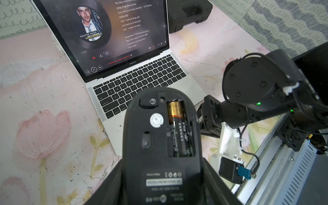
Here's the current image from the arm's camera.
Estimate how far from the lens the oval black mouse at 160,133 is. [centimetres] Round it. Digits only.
8
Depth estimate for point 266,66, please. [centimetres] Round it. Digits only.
13
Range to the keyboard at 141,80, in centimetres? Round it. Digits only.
36
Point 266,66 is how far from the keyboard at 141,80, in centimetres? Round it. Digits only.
29
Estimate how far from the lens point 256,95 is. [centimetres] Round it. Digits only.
14
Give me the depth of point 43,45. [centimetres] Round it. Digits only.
36
